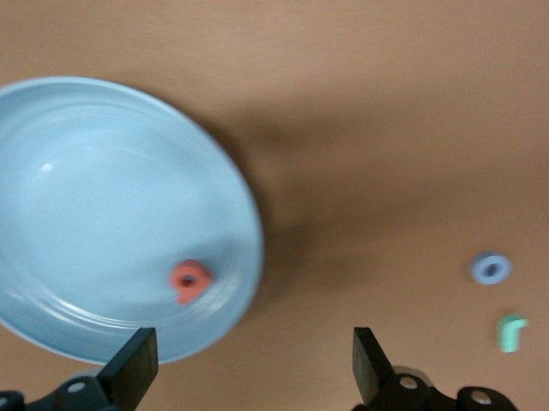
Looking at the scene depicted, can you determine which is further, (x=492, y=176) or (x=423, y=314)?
(x=423, y=314)

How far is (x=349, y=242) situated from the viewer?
0.782ft

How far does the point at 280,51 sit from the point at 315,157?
0.067 meters

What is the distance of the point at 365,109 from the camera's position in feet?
0.676

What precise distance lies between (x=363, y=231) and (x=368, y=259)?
23mm

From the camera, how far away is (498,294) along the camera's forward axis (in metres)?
0.257

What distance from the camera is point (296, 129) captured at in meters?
0.210

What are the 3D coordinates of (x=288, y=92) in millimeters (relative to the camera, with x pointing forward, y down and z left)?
(201, -71, -7)

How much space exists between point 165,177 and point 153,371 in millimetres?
114

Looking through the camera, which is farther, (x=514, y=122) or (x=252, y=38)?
(x=514, y=122)

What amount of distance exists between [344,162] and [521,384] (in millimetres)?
262

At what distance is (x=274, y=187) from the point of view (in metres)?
0.223

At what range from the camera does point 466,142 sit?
21.5 centimetres

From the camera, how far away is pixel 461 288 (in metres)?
0.254

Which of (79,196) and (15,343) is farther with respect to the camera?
(15,343)

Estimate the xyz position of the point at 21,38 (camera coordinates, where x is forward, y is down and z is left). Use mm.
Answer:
(188, -97, 145)

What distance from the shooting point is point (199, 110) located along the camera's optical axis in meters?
0.204
